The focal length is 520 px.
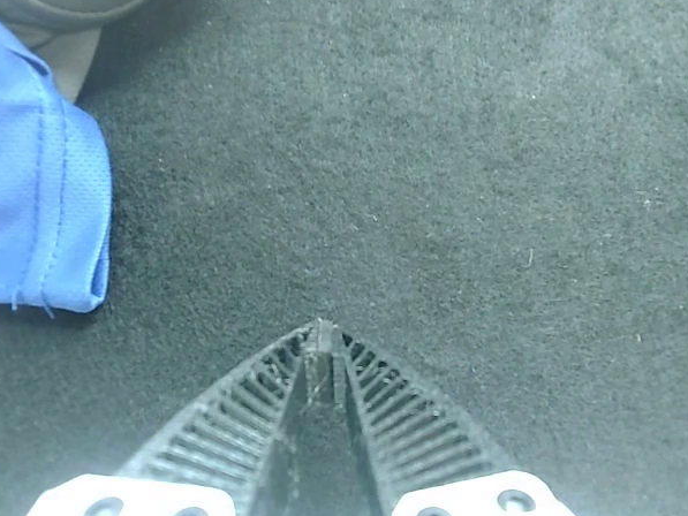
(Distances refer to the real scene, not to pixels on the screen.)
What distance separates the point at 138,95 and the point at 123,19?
0.025m

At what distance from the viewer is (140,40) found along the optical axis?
0.161 metres

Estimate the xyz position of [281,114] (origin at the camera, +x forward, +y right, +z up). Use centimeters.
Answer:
(15.5, -1.8, 4.3)

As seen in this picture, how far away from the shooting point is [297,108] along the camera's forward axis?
0.155 m

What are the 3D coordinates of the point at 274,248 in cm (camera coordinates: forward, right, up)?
(15.0, -2.0, 0.3)

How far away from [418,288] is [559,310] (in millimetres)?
38

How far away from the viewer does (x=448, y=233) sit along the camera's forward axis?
0.147 metres

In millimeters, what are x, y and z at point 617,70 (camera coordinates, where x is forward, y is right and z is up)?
(150, 78, 54)

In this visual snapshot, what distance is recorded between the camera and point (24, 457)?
149 millimetres

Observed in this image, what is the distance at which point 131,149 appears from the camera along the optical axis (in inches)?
6.21

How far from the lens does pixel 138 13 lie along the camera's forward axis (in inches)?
6.37

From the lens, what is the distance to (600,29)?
15.2 centimetres

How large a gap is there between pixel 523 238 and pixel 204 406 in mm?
95

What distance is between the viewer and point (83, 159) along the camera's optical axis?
5.63 inches

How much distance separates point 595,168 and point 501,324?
5.1 cm

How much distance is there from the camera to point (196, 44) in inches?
6.32

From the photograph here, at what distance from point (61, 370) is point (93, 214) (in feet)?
0.152

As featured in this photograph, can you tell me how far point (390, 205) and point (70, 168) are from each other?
0.287 ft
